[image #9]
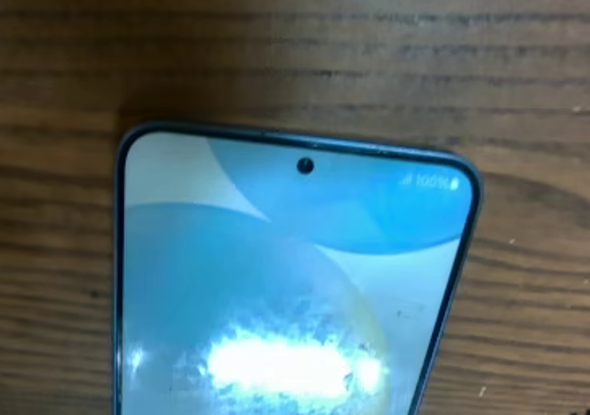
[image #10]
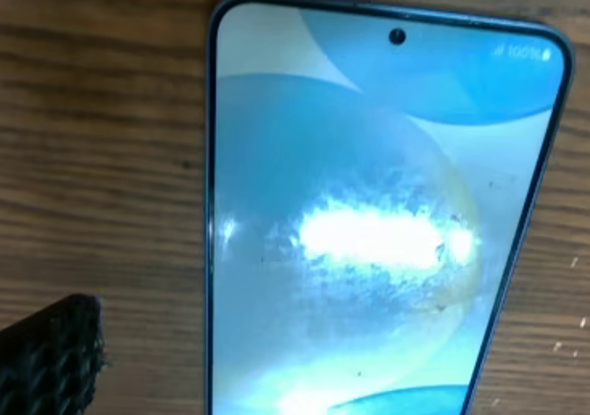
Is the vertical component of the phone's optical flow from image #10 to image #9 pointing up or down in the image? Down.
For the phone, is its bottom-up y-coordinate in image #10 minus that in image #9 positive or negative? Positive.
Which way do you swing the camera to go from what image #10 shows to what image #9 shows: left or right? Right.
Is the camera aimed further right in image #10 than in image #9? No.
